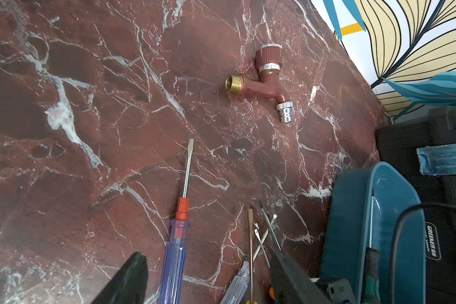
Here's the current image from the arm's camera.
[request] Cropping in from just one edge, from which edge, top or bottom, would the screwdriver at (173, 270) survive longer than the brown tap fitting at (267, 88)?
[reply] top
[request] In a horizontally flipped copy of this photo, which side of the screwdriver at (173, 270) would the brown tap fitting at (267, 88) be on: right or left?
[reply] left
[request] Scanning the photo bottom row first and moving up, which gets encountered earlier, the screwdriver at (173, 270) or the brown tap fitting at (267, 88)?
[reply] the screwdriver
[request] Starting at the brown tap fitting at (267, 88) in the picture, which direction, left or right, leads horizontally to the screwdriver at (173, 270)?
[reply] left
